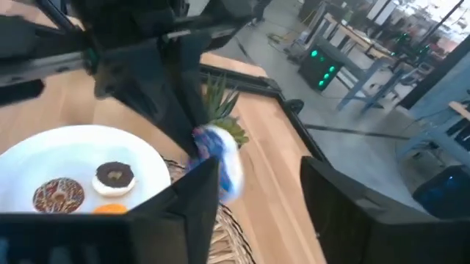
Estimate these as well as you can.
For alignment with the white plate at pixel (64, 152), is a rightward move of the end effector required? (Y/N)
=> N
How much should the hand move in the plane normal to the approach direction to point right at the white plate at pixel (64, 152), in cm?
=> left by 24.1cm, then down by 8.3cm
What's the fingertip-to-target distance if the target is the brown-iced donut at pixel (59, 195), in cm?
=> 26.7cm
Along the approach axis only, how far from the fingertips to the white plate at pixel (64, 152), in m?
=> 0.190m
